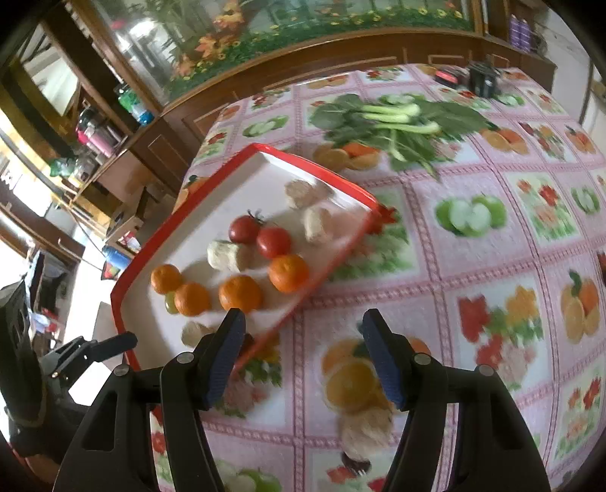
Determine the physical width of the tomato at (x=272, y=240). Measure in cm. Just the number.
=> 3.1
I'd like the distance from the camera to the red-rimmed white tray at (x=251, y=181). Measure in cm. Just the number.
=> 28.7
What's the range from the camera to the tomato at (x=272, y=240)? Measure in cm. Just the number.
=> 20.0
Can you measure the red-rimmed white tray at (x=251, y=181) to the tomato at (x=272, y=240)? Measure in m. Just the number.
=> 0.125
